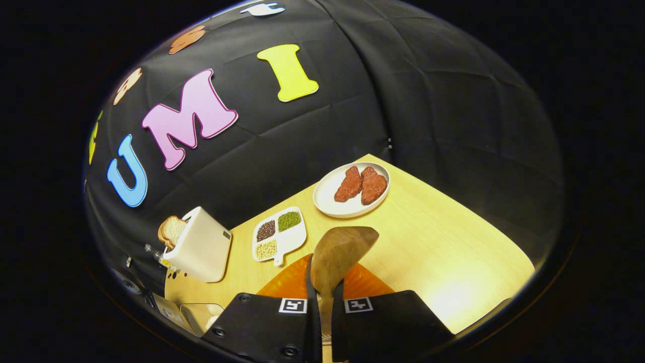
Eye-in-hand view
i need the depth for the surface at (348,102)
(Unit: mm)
About 586 mm
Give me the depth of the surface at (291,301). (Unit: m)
About 0.064 m
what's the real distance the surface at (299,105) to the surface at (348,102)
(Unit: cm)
About 21.4 cm
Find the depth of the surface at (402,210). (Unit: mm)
About 281 mm
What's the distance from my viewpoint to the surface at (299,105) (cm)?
About 52.3 cm
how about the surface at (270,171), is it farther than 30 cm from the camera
Yes
